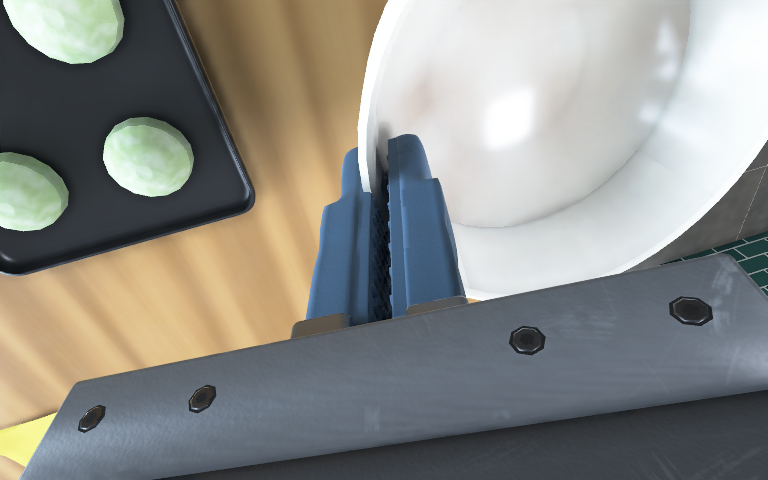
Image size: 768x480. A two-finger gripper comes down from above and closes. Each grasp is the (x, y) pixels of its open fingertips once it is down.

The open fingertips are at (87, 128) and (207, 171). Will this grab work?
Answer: Yes

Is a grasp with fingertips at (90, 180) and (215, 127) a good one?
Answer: Yes

